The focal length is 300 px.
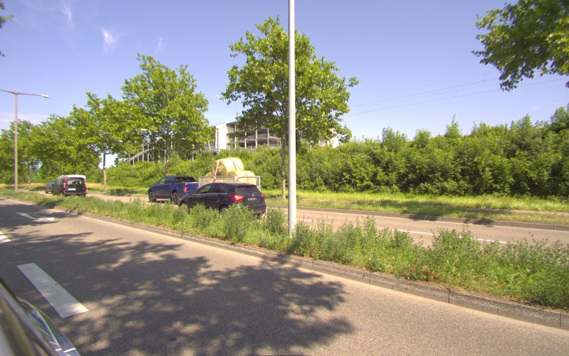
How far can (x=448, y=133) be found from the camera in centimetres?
2752

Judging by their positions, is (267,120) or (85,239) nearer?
(85,239)

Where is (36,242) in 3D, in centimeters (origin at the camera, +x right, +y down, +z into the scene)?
(-596, 156, 725)

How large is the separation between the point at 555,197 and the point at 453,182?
574 centimetres

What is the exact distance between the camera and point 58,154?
4740cm

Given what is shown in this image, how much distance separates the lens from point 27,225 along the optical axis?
1024cm

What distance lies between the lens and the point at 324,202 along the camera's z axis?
14971 mm

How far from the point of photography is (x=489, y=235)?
26.2 ft

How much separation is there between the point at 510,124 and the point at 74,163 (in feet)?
190

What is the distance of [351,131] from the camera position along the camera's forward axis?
1869 centimetres

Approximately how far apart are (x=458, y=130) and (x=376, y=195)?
10545 millimetres

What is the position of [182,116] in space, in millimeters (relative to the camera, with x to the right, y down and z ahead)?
(-8263, -4986, 25028)

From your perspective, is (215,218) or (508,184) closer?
(215,218)

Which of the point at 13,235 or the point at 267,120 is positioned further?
the point at 267,120

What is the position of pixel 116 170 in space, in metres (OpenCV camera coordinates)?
(-42.21, -1.57, 76.52)

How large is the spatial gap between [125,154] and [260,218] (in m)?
37.4

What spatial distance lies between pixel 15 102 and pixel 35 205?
55.7 ft

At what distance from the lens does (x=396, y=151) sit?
95.2 feet

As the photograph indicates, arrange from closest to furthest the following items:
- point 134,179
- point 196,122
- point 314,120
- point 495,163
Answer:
point 314,120 < point 495,163 < point 196,122 < point 134,179

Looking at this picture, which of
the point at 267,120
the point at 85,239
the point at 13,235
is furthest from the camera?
the point at 267,120

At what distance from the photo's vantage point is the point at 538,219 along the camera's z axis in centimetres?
961

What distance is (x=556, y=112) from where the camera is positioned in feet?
74.8

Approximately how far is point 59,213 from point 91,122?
82.7 ft
